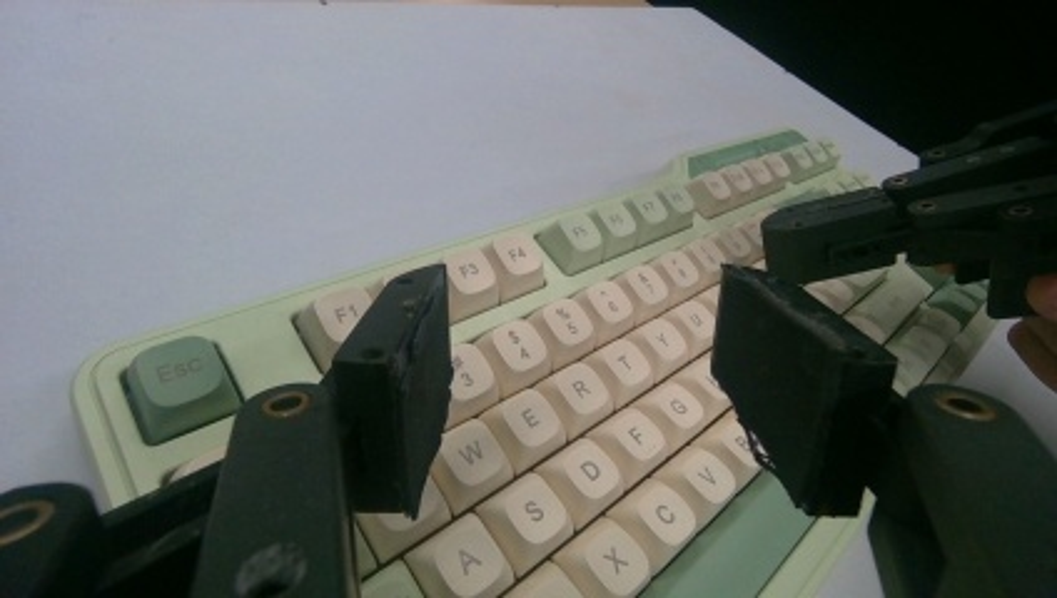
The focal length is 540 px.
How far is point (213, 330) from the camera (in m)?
0.130
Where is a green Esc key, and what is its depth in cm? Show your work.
Pixel: (180, 387)
Opposite edges: (162, 346), (194, 427)
Span in the image = √((194 − 162)² + (427 − 346)²) = 87 px
Physical span ≈ 1.8 cm
Distance from the camera = focal length × physical span / span in the image = 540 × 1.8 / 87 = 11.2 cm
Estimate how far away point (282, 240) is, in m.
0.197
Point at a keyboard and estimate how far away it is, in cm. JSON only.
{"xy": [599, 494], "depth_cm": 13.1}
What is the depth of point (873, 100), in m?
0.555
